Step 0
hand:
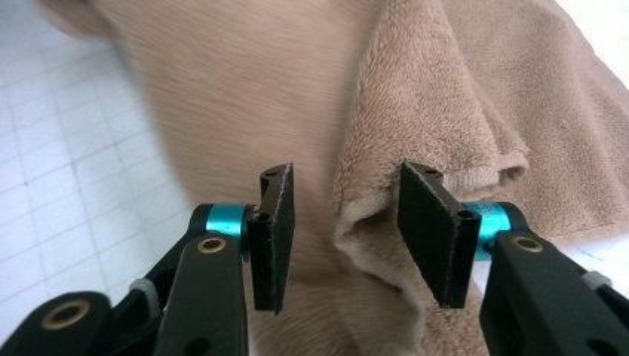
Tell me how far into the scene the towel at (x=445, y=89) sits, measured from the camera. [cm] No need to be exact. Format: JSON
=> {"value_cm": 16}
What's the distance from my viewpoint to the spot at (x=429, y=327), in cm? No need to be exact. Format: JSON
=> {"value_cm": 12}
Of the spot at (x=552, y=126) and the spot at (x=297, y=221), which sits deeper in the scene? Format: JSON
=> {"value": "spot at (x=552, y=126)"}
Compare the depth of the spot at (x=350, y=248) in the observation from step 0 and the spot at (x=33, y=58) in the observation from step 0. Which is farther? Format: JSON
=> {"value": "spot at (x=33, y=58) in the observation from step 0"}
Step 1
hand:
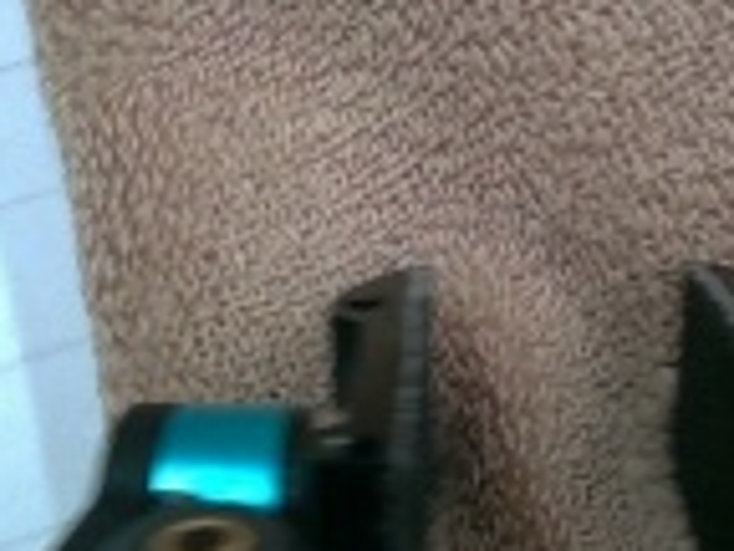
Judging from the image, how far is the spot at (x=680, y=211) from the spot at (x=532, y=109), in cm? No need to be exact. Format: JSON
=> {"value_cm": 2}
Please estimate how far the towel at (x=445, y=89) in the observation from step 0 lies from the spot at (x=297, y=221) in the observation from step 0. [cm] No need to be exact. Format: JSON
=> {"value_cm": 10}
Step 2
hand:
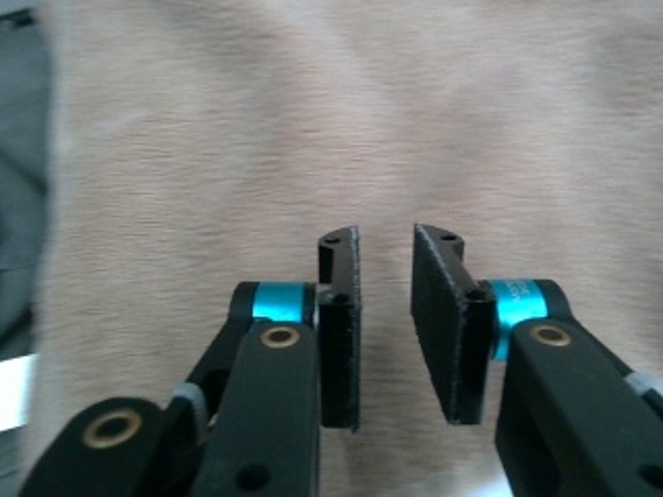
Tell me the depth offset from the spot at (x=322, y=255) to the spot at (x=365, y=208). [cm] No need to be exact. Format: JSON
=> {"value_cm": 7}
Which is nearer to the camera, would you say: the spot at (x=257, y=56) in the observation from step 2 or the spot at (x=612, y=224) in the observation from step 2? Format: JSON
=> {"value": "spot at (x=612, y=224) in the observation from step 2"}
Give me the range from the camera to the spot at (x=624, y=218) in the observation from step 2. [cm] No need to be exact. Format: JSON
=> {"value_cm": 16}
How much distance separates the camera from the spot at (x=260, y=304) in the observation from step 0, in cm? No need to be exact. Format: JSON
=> {"value_cm": 8}
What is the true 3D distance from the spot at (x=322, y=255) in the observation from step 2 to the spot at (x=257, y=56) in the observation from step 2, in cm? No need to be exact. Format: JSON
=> {"value_cm": 12}
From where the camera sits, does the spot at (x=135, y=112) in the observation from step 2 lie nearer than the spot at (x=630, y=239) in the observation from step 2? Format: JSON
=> {"value": false}
